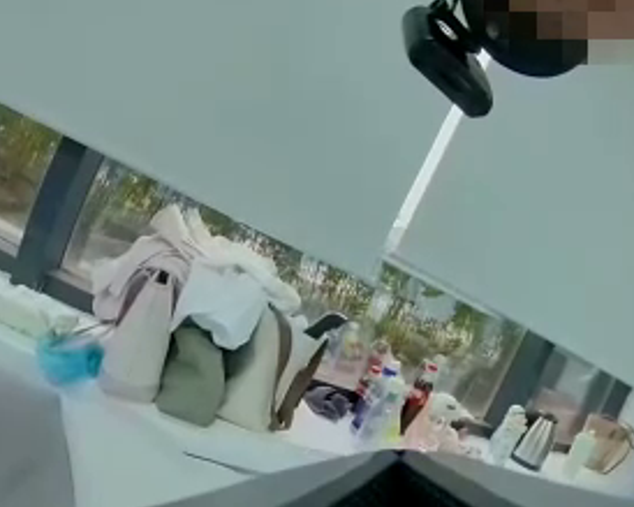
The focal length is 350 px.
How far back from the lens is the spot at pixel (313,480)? about 3.4 inches
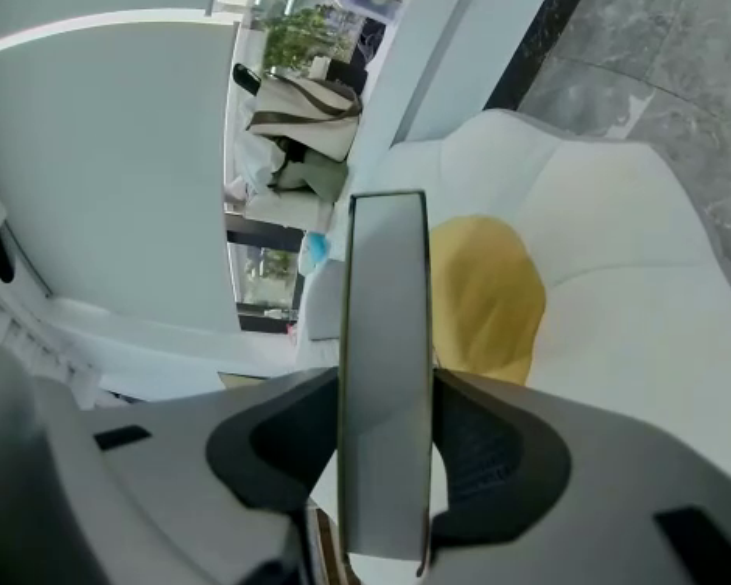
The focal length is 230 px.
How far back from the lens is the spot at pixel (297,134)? about 18.3 inches
